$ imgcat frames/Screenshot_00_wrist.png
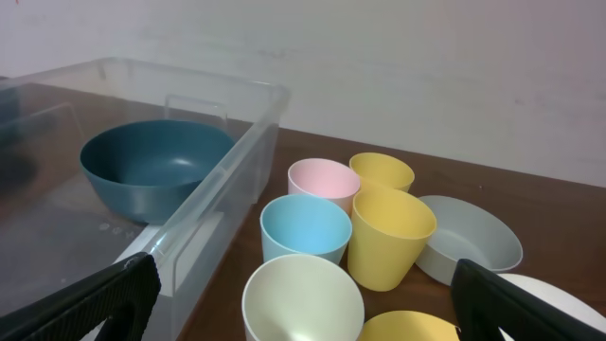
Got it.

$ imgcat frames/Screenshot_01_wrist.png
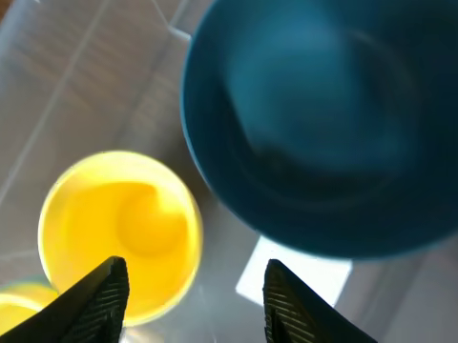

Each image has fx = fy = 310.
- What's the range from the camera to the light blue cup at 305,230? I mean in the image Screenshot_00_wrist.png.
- 29.8 cm.
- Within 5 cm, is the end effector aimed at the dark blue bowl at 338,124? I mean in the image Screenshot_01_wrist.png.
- No.
